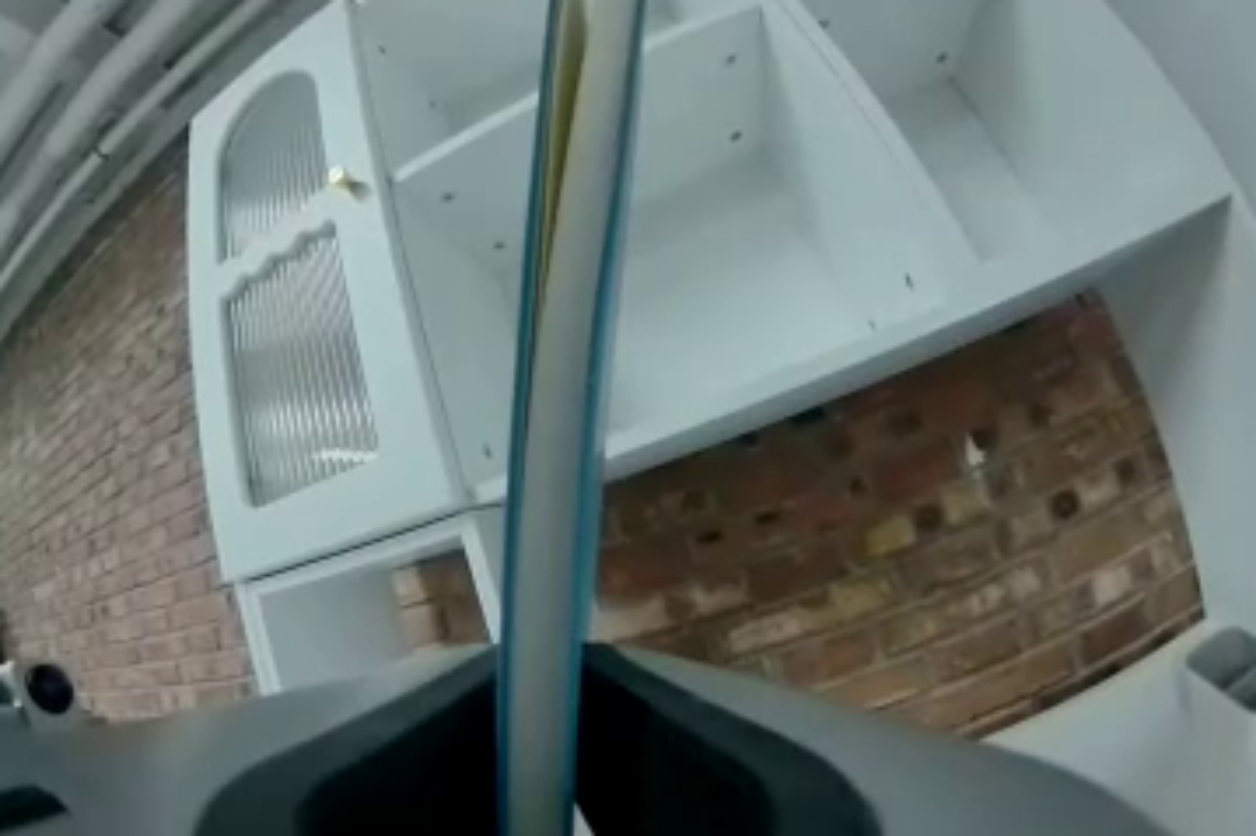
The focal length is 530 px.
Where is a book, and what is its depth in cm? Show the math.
Position in the image: (596, 141)
Edge pixels: (512, 434), (599, 441)
Apparent size = √((599 − 512)² + (441 − 434)²) = 87 px
Physical size ≈ 1.3 cm
Depth = focal length × physical size ÷ apparent size = 530 × 1.3 ÷ 87 = 7.9 cm
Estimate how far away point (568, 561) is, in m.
0.074
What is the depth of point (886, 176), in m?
0.342
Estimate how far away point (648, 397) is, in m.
0.624
